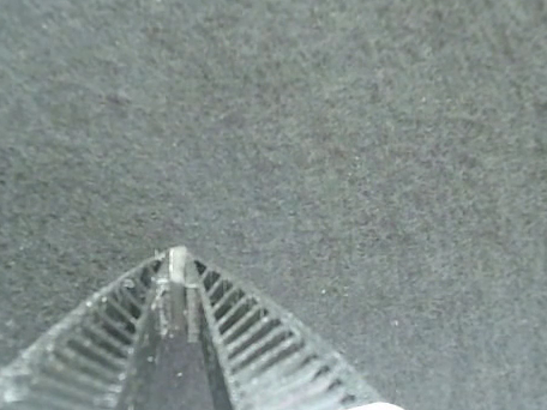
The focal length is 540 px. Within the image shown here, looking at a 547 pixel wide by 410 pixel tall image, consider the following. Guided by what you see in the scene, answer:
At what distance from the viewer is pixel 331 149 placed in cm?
12.8

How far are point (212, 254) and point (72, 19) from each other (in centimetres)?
5.9

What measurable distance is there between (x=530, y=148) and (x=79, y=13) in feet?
0.363

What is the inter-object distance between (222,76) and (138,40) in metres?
0.020

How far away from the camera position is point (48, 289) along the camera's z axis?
0.115m

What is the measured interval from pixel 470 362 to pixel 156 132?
0.310 ft

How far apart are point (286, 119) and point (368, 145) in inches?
0.84

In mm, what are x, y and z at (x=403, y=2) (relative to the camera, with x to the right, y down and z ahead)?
(30, -47, 129)

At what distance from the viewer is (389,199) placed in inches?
5.27

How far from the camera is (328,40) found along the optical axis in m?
0.127

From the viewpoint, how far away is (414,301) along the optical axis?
0.137m

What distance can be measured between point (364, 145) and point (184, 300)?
0.056 metres

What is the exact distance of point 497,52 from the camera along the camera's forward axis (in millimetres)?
136

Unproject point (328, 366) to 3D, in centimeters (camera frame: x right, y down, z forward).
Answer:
(0.9, 2.7, 9.2)

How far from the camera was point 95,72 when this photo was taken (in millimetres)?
114

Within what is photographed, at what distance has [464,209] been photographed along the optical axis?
13.8cm

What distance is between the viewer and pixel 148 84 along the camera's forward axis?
4.59 inches

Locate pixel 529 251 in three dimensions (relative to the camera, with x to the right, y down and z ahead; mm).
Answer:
(63, 11, 141)
